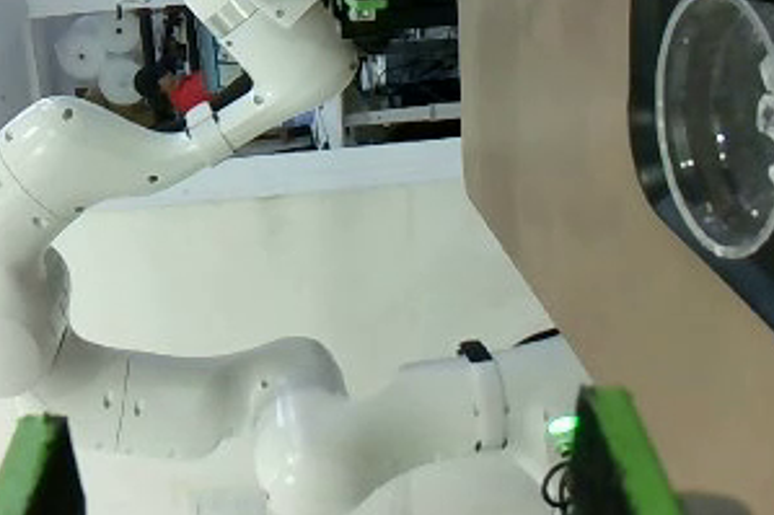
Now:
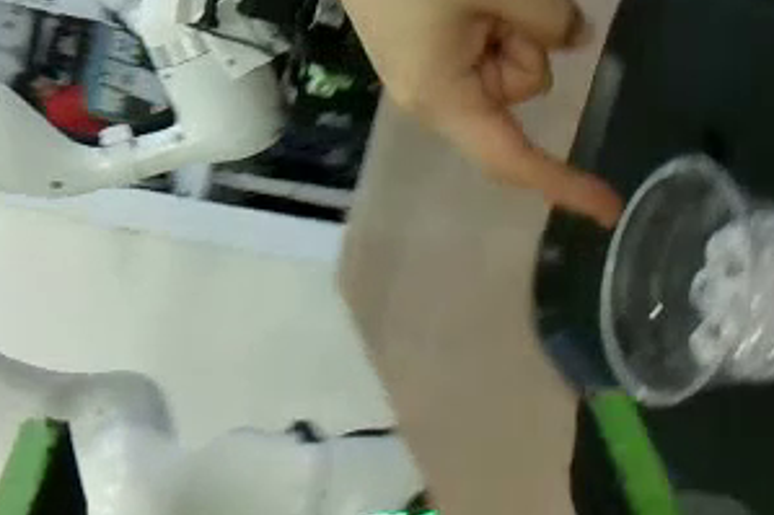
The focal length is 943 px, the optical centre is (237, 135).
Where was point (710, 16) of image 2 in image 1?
out of view
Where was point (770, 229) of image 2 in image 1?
out of view
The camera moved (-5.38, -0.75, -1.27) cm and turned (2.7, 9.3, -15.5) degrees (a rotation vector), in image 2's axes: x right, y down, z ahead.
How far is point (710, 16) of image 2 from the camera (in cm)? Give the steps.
Match in image 1: out of view, so can't triangulate
Depth by eye ~ 50.6 cm
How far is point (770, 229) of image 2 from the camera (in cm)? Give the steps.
Match in image 1: out of view, so can't triangulate
Depth by eye ~ 32.5 cm
